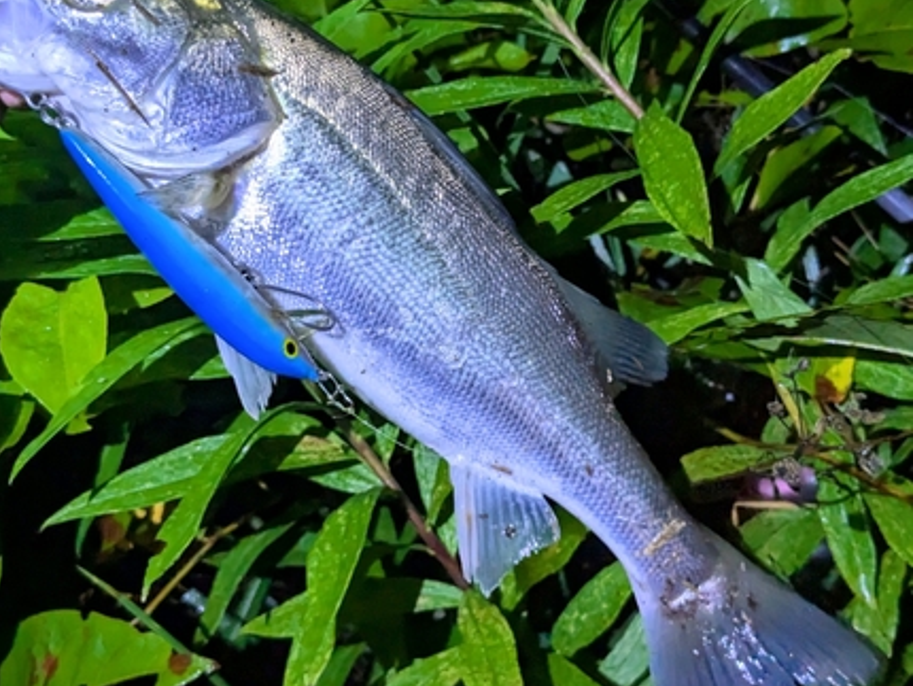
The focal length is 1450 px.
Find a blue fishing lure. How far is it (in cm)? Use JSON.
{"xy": [194, 268], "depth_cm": 38.7}
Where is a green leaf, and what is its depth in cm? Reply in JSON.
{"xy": [323, 602], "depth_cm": 43.8}
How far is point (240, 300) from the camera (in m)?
0.391
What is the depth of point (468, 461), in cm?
43.1
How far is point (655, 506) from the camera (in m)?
0.430
